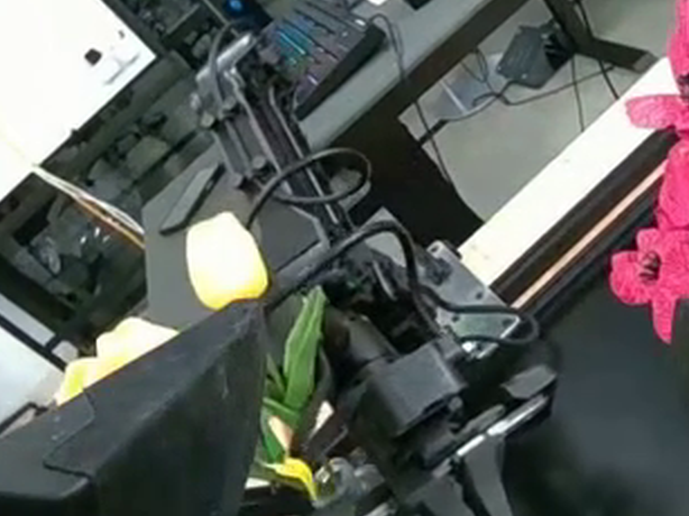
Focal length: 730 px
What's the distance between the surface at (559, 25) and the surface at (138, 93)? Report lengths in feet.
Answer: 5.7 ft
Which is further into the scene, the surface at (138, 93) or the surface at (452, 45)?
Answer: The surface at (138, 93)
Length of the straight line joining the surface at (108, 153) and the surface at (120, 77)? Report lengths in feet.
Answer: 1.6 ft
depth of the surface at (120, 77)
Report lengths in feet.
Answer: 9.5 ft
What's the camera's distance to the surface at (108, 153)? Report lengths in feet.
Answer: 10.8 ft
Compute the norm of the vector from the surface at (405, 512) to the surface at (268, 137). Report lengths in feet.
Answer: 0.9 ft
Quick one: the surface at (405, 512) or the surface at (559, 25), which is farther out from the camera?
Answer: The surface at (559, 25)
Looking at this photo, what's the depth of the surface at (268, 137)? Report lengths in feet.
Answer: 1.8 ft
